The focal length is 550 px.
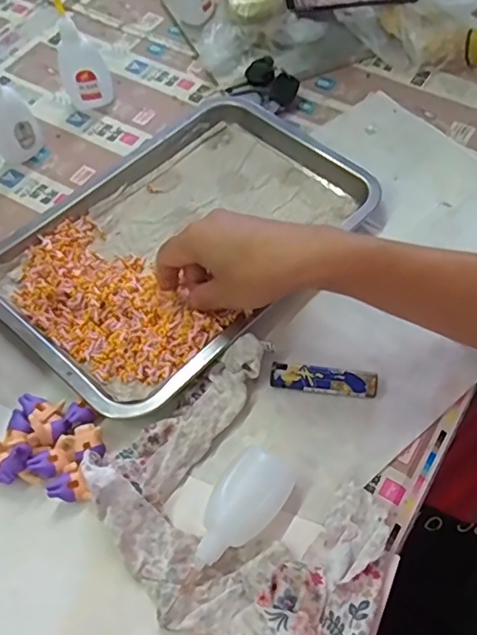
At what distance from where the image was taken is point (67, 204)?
525 mm

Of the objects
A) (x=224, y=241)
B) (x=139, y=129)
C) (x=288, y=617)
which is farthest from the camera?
(x=139, y=129)

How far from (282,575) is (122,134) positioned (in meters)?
0.450

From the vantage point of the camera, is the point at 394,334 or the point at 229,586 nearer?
the point at 229,586

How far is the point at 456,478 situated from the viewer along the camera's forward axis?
1.034 m

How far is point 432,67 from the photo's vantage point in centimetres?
60.5

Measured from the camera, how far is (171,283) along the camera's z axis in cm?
44.4

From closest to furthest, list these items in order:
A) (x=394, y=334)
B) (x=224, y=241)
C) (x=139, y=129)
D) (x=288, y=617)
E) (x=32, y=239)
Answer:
(x=288, y=617) → (x=224, y=241) → (x=394, y=334) → (x=32, y=239) → (x=139, y=129)

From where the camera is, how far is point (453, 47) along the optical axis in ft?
1.945

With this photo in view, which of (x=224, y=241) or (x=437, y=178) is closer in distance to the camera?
(x=224, y=241)

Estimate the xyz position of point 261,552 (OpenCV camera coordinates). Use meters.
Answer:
(0.015, 0.154, 0.348)

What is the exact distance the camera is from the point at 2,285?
1.604ft

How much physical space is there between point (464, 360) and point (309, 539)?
18.2 cm

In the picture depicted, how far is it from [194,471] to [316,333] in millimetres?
145

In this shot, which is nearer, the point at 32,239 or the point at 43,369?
the point at 43,369

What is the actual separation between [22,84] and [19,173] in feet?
0.432

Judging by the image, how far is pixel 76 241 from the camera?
50.7cm

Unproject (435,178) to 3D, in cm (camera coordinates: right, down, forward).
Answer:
(18.8, -13.0, 52.2)

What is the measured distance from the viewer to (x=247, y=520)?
0.351 meters

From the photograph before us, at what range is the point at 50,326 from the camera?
458mm

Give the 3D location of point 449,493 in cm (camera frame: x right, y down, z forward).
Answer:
(42.2, 35.2, 103.5)

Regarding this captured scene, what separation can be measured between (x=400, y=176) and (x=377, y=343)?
0.608 feet

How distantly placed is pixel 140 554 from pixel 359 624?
5.72 inches
